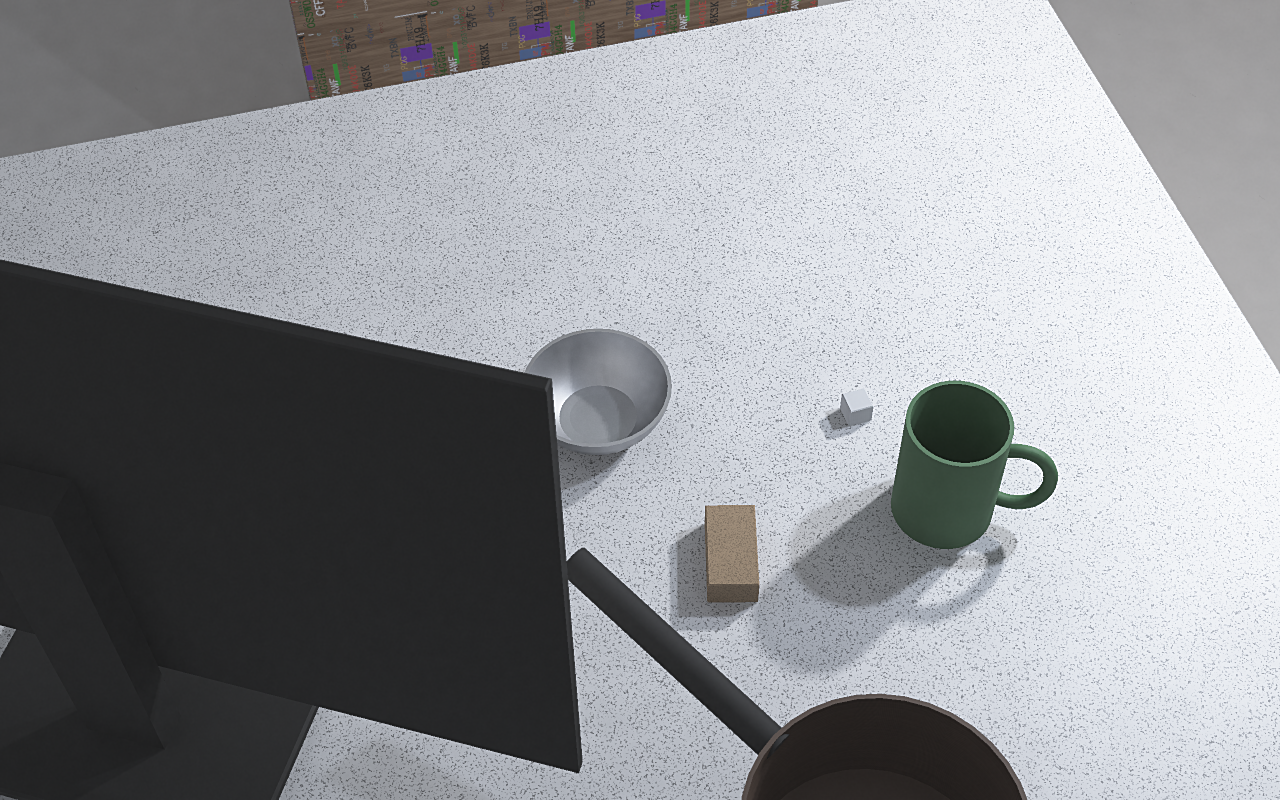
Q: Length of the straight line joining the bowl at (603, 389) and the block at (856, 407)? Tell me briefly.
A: Roughly 0.6 ft.
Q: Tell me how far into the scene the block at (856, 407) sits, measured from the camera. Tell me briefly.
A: Maybe 4.3 ft.
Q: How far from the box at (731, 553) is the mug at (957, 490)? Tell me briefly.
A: Best guess: 0.5 ft.
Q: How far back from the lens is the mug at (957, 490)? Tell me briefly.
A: I'd say 3.9 ft.
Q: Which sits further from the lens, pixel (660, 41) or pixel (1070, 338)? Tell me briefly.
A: I think pixel (660, 41).
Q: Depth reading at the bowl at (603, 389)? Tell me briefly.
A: 4.4 ft or so.
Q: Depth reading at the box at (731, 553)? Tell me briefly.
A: I'd estimate 4.0 ft.
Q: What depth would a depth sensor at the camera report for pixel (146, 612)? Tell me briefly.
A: The camera is 3.5 ft from pixel (146, 612).
